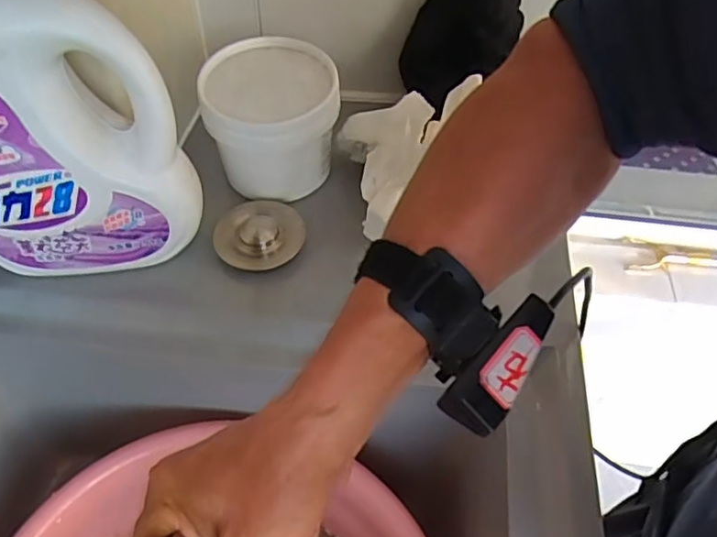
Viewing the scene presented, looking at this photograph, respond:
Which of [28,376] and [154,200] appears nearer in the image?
[154,200]

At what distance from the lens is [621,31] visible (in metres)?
0.260

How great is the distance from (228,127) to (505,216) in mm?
322

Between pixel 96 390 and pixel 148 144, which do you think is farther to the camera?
pixel 96 390

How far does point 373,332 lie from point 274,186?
0.344m

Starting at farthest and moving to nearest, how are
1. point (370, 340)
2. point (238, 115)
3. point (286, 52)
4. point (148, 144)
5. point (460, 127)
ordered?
point (286, 52)
point (238, 115)
point (148, 144)
point (460, 127)
point (370, 340)

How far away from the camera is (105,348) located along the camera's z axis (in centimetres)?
51.3

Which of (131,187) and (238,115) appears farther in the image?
(238,115)

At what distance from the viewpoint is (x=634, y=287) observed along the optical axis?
929mm

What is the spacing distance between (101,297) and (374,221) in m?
0.255

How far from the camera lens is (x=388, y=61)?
0.682 m

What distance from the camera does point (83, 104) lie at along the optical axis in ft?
1.443

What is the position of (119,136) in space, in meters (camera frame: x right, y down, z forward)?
(-0.186, -0.103, 0.460)

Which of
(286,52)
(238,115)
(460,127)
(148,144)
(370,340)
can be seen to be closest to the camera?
(370,340)

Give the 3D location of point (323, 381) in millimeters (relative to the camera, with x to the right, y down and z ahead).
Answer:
(-16, 50, 261)

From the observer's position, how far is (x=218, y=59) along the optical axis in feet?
1.867

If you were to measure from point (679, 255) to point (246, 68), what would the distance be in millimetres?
727

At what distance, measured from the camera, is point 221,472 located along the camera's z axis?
0.253 meters

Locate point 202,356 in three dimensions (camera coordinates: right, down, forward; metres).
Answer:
(-0.135, 0.076, 0.506)

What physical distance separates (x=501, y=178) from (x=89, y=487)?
446mm

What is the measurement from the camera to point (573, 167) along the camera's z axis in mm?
280

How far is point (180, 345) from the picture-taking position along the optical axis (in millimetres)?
507

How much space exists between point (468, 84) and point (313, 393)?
348 mm
